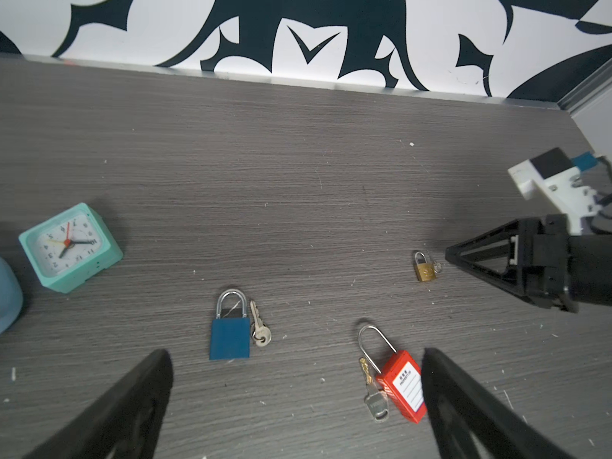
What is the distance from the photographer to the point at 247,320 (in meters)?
0.26

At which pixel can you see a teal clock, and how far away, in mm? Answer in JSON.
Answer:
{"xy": [70, 248], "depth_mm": 234}

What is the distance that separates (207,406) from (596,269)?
0.35 meters

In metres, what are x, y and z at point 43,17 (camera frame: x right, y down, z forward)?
(-0.371, -0.279, 0.332)

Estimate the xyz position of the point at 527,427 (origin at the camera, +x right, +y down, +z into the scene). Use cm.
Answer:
(5.3, 4.5, 6.7)

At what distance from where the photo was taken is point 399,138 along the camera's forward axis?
1.402ft

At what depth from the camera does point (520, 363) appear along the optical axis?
317mm

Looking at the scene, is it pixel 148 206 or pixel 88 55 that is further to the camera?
pixel 88 55

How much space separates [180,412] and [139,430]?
189 mm

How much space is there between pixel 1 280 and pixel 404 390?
0.38 meters

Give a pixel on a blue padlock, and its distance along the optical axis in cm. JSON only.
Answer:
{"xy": [230, 337], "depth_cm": 24.9}

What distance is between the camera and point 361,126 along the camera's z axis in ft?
1.38

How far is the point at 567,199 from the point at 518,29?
0.37 metres

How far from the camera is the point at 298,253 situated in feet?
1.02

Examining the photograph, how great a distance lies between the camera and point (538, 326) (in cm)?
34.1

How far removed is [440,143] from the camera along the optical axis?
1.455 feet

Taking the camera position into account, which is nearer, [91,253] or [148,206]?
[91,253]

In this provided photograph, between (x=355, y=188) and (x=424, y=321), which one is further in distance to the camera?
(x=355, y=188)

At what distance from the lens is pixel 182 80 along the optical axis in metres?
0.38
